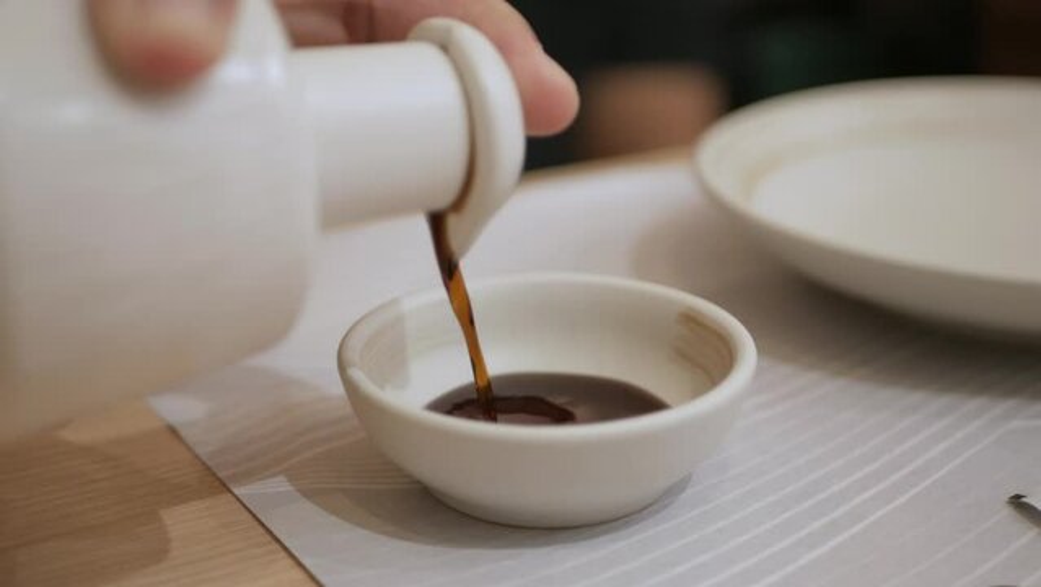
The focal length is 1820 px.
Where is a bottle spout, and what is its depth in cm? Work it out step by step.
Position in the image: (414, 127)
Endpoints: (303, 98), (523, 157)
Size in pixels = √((523 − 303)² + (157 − 98)²) = 228 px
Physical size ≈ 4.4 cm
Distance from the camera = focal length × physical size / size in pixels = 1820 × 4.4 / 228 = 35.1 cm
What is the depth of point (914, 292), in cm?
43.8
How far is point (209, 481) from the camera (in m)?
0.41
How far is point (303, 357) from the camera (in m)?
0.47
